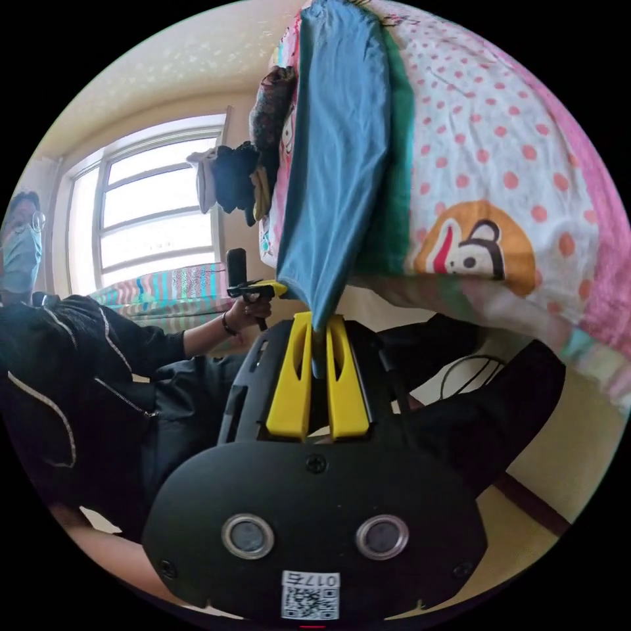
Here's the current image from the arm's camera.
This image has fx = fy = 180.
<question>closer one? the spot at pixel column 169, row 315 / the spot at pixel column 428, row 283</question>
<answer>the spot at pixel column 428, row 283</answer>
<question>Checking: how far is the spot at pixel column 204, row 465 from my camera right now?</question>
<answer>0.041 m</answer>
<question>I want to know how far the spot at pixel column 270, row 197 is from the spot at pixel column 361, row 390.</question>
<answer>0.779 m</answer>
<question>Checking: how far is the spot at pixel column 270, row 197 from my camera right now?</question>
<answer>0.621 m</answer>
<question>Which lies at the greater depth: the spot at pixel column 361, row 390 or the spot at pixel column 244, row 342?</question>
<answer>the spot at pixel column 244, row 342</answer>
